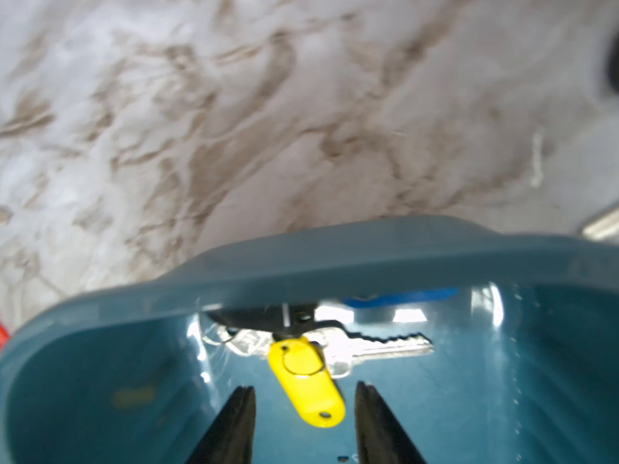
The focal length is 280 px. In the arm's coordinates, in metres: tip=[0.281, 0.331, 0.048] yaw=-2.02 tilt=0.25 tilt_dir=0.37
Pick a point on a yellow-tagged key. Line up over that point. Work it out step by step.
Yellow-tagged key: pixel (296, 361)
Spot straight below the gripper: (318, 352)
Offset right in the picture: about -0.009 m
Offset up in the picture: about -0.005 m
Picture right, in the arm's axes = (cos(yaw), sin(yaw)) = (cos(-2.02), sin(-2.02)) = (-0.434, -0.901)
Picture up, in the arm's axes = (-sin(yaw), cos(yaw)) = (0.901, -0.434)
Move = offset right * picture right + offset up * picture up = -0.009 * (-0.434, -0.901) + (-0.005) * (0.901, -0.434) = (-0.001, 0.010) m
Target = tip + move = (0.281, 0.331) + (-0.001, 0.010) = (0.280, 0.341) m
Distance to move = sqrt((-0.001)^2 + 0.010^2) = 0.010 m
Lined up already (within 0.02 m)? 0.010 < 0.02, so yes
